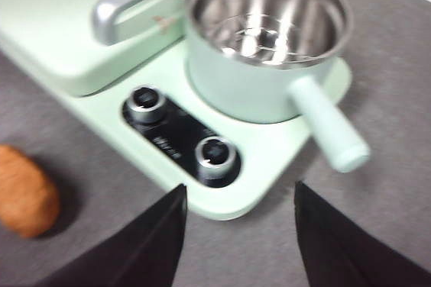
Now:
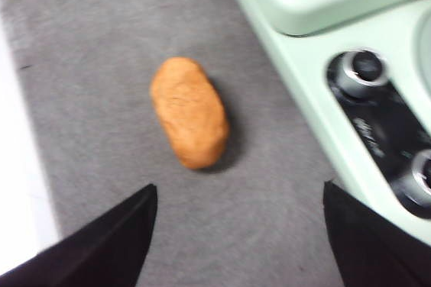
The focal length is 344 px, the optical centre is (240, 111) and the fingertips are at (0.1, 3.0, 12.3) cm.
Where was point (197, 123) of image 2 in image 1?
[18, 193]
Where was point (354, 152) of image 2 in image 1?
[160, 162]
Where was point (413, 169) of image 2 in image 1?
[197, 156]
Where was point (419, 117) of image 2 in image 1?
[201, 120]
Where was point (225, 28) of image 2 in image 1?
[39, 110]
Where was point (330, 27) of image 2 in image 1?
[116, 80]
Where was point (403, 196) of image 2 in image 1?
[206, 180]
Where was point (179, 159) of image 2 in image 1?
[16, 233]
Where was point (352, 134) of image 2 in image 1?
[154, 150]
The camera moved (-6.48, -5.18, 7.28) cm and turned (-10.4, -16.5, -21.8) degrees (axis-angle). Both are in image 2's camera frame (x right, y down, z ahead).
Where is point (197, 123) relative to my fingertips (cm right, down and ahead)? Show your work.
Same point in image 1: (18, 193)
Lens distortion: small
Corrected for the turn = (18, 193) rotated by (10.4, 16.5, 21.8) degrees = (137, 65)
Shift in x = 137 − 197 = -60 px
Pixels from centre = 137 − 240 = -103 px
Depth = (focal length × move right − pixels from centre × move ahead) ÷ shift = (344 × (-6.48) − (-103) × 7.28) ÷ (-60) = (-2229.12 − (-749.84)) ÷ (-60) = -1479.28 ÷ (-60) = 24.7 cm
Right of the camera = (x − centre x) × depth ÷ focal length = (197 − 240) × 24.7 ÷ 344 = -3.1 cm
Down from the camera = (y − centre y) × depth ÷ focal length = (123 − 111) × 24.7 ÷ 344 = 0.9 cm
Offset = (right, down, depth) − fingertips = (-3.1, 0.9, 24.7) − (0.1, 3.0, 12.3) = (-3.2, -2.1, 12.4) cm
Is that point where the fingertips would close? no
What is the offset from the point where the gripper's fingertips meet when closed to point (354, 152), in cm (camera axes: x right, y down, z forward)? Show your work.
Same point in image 1: (160, 162)
Lens distortion: small
Corrected for the turn = (160, 162) rotated by (10.4, 16.5, 21.8) degrees = (258, 86)
Shift in x = 258 − 354 = -96 px
Pixels from centre = 258 − 240 = 18 px
Depth = (focal length × move right − pixels from centre × move ahead) ÷ shift = (344 × (-6.48) − 18 × 7.28) ÷ (-96) = (-2229.12 − 131.04) ÷ (-96) = -2360.16 ÷ (-96) = 24.6 cm
Right of the camera = (x − centre x) × depth ÷ focal length = (354 − 240) × 24.6 ÷ 344 = 8.2 cm
Down from the camera = (y − centre y) × depth ÷ focal length = (152 − 111) × 24.6 ÷ 344 = 2.9 cm
Offset = (right, down, depth) − fingertips = (8.2, 2.9, 24.6) − (0.1, 3.0, 12.3) = (8.1, -0.1, 12.3) cm
Is that point where the fingertips would close? no
